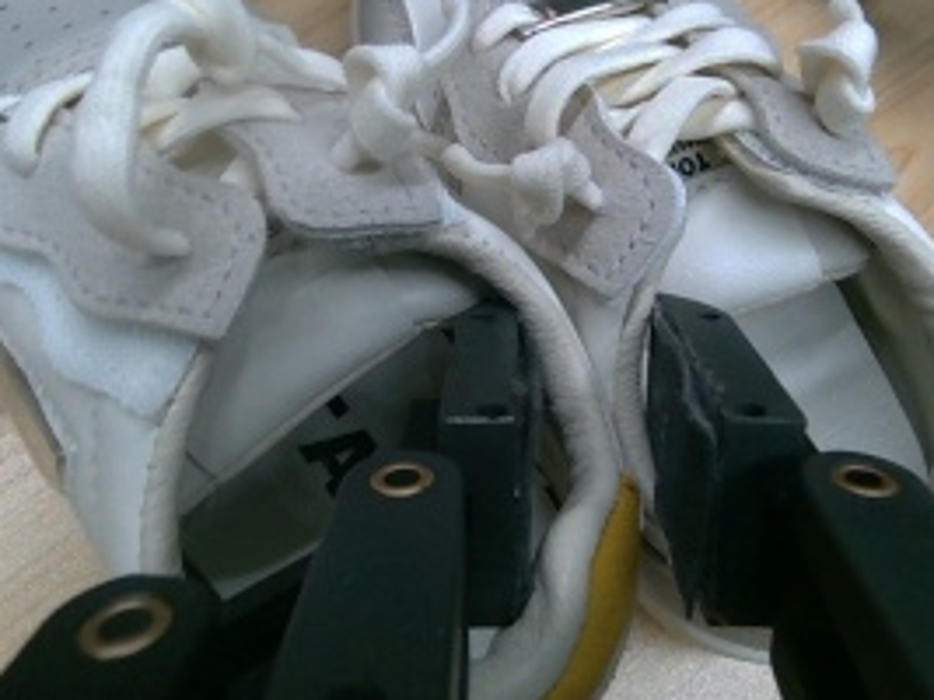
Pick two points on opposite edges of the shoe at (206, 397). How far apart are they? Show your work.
Actual span ≈ 5.8 cm
Endpoints: (81, 520), (433, 175)
Span in pixels = √((433 − 81)² + (520 − 175)²) = 493 px
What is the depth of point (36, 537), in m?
0.130
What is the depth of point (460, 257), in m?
0.094
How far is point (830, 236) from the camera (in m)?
0.110
